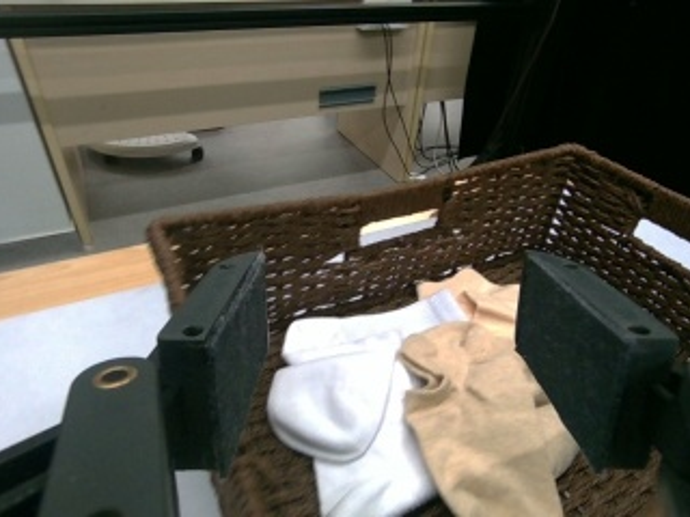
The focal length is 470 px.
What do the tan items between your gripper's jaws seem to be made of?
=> Soft knitted fabric
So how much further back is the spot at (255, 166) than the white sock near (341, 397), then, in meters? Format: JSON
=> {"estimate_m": 1.674}
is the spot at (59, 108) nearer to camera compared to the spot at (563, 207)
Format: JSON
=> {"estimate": false}
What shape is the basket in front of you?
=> The basket looks rectangular, with straight sides and an open top.
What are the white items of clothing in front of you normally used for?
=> They look like socks, which are worn on the feet to keep them warm and comfortable.
